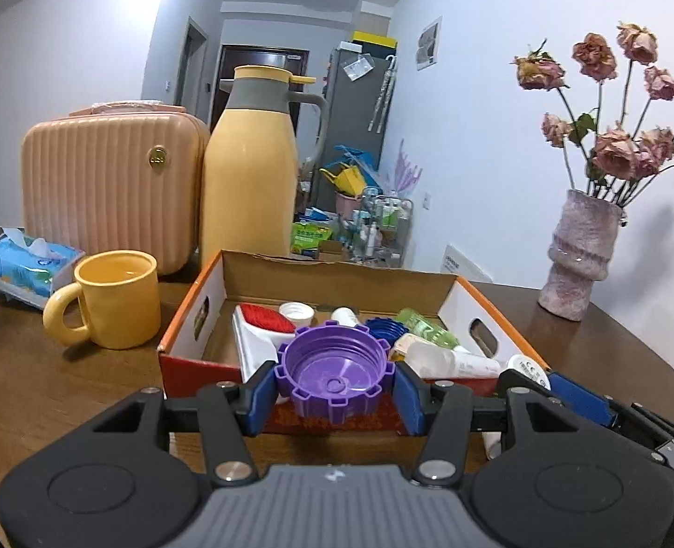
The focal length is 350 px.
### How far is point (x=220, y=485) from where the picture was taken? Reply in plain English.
The depth at point (x=220, y=485) is 2.1 inches.

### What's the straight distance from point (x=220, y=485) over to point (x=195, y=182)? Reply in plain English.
The distance of point (x=220, y=485) from point (x=195, y=182) is about 17.8 inches.

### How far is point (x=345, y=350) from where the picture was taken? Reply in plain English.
Point (x=345, y=350) lies at roughly 6.5 inches from the camera.

